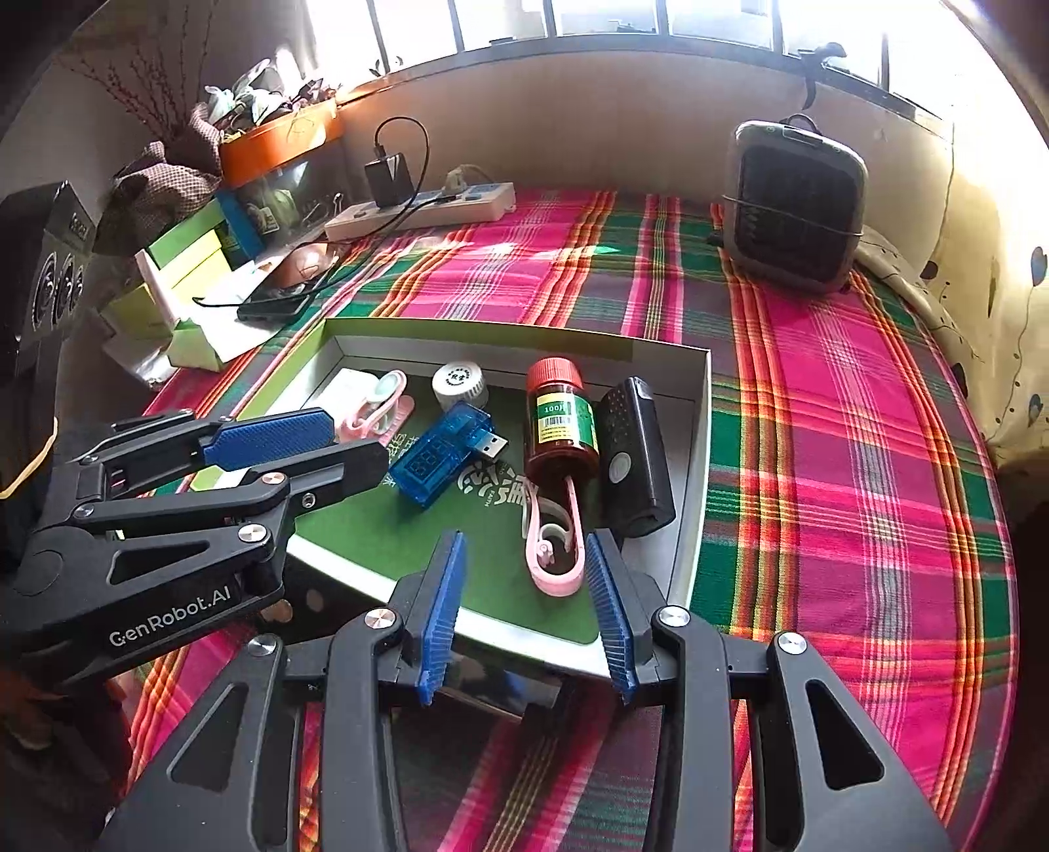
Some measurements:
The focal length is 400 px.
> For my lab report, what is the width of the black remote, in cm? No need to be exact. Digits only.
3
> At what distance from the camera does the black remote appear, in cm? No need to be exact. Digits only.
15
